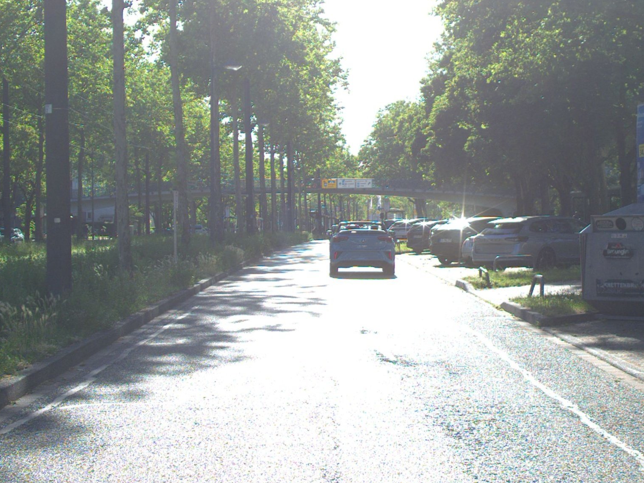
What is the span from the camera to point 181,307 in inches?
938

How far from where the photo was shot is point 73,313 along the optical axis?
18.0 meters

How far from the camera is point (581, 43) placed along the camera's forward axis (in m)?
48.1

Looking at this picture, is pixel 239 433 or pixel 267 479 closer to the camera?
pixel 267 479

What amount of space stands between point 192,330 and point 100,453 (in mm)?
10198

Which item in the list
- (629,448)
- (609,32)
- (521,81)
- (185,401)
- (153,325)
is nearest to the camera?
(629,448)

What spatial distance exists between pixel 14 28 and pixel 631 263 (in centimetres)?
4422

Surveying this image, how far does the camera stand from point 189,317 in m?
22.4

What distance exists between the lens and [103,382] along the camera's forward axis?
45.0 feet

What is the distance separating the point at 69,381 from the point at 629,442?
5763 millimetres

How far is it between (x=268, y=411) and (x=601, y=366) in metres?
5.24

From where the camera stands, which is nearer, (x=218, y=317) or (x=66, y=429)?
(x=66, y=429)

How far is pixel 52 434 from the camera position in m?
10.4

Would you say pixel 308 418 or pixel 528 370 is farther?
pixel 528 370

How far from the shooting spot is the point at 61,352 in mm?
14317

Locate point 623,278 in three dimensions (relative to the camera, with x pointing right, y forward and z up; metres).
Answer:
(4.27, 20.52, -0.52)

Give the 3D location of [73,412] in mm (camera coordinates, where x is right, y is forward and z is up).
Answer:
(-1980, 11616, -1357)

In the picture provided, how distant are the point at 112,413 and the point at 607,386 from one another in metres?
4.87

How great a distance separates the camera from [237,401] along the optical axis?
40.5ft

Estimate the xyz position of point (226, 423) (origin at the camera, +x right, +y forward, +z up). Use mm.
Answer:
(-729, 11078, -1382)

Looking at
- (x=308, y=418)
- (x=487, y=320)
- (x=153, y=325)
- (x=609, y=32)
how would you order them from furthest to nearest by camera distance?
(x=609, y=32) → (x=487, y=320) → (x=153, y=325) → (x=308, y=418)

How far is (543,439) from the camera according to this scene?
10.2 metres

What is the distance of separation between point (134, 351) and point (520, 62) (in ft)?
113
